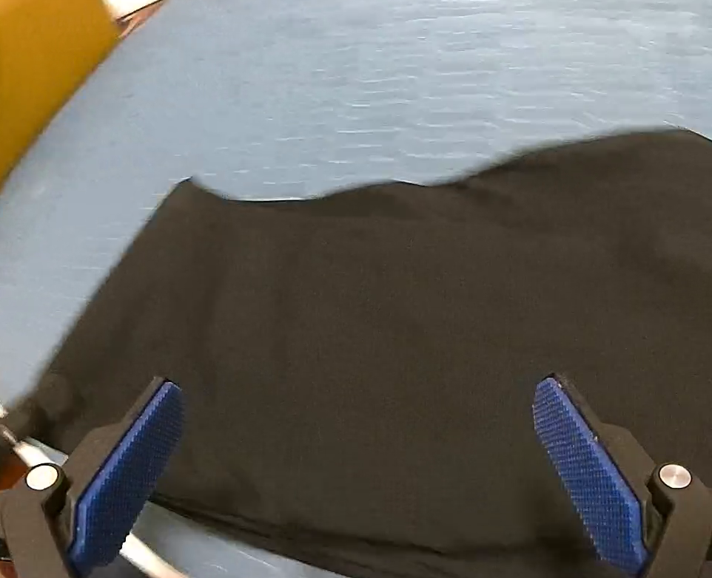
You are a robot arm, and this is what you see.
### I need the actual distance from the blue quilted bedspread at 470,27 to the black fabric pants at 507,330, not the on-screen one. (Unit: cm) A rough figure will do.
33 centimeters

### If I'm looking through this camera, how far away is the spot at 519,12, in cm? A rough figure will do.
38 centimeters

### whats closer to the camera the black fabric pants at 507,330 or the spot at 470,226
the black fabric pants at 507,330

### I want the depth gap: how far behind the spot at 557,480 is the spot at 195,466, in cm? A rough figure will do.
7 centimeters

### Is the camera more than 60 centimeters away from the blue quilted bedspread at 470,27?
no

